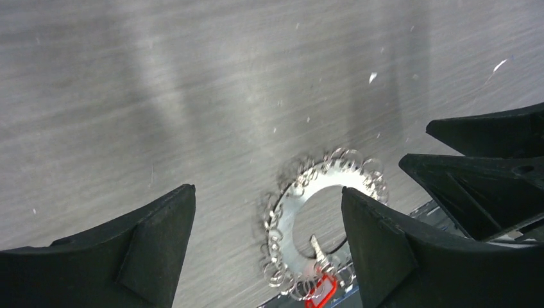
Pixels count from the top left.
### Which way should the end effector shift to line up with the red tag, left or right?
Right

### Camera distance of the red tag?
Around 315 mm

